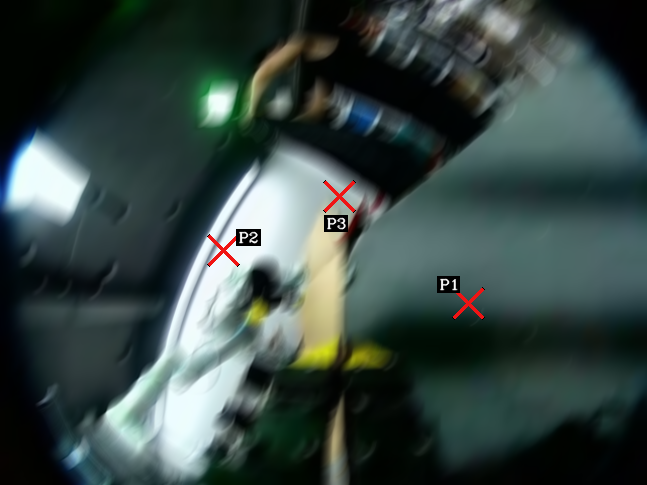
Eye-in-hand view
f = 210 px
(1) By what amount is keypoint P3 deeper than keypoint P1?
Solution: About 3.34 meters.
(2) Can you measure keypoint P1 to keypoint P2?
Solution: About 3.46 meters.
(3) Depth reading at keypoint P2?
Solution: About 3.02 meters.
